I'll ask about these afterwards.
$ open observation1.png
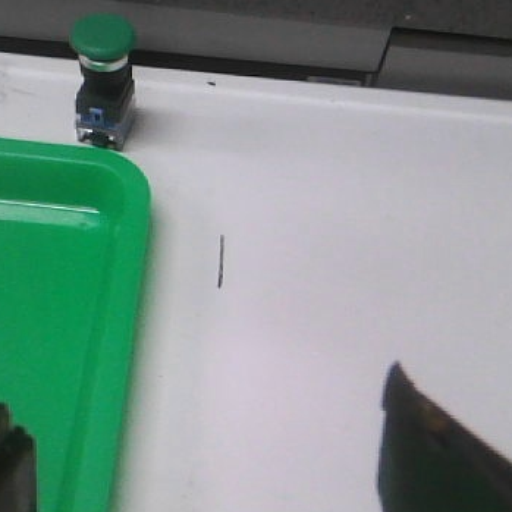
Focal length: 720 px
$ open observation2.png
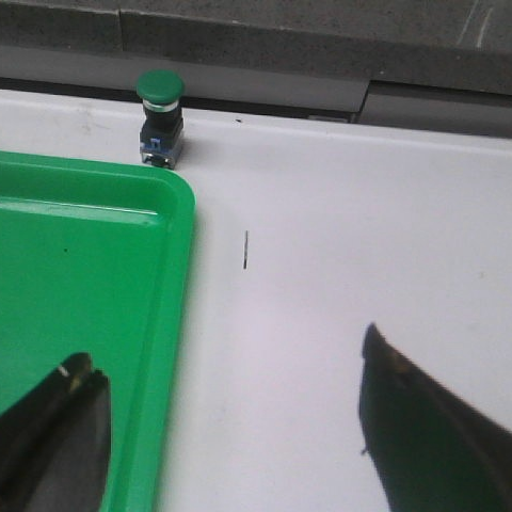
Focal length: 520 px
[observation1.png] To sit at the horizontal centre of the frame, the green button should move right.
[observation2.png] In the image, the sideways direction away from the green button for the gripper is right.
